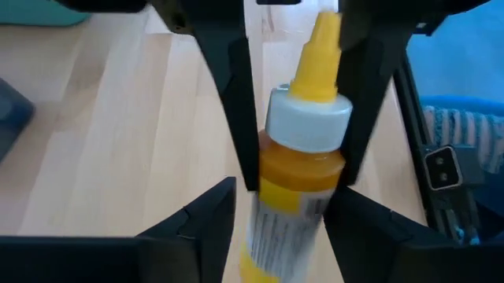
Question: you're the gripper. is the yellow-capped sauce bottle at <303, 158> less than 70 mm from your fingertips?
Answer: Yes

